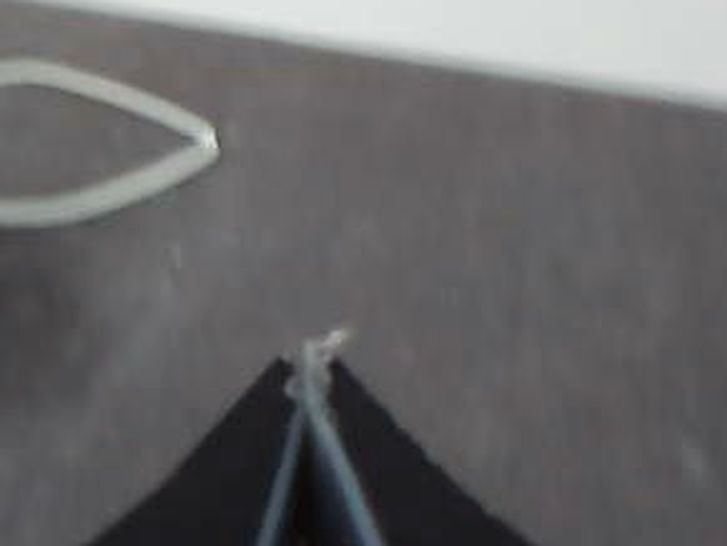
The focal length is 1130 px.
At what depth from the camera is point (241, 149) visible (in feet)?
1.916

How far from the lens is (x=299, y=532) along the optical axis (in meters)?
0.120

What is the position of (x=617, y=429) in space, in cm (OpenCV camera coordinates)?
(9.0, 5.5, 41.4)

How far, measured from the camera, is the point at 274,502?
98 mm

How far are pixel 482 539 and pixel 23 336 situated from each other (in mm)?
344

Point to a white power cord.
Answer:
(38, 154)

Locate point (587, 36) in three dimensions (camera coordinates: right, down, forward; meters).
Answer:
(0.147, -0.155, 0.736)

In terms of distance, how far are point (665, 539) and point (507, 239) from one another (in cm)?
19.7

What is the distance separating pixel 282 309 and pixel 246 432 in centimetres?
34.4

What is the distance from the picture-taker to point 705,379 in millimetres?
450

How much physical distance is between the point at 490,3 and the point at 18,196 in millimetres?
359

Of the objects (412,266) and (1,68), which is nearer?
(412,266)

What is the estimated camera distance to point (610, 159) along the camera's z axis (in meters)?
0.638

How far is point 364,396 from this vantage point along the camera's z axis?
12.0 cm

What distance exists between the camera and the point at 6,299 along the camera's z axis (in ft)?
1.410

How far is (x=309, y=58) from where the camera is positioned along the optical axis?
0.726m

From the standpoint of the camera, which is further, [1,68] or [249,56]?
[249,56]

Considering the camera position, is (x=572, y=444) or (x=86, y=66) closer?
(x=572, y=444)
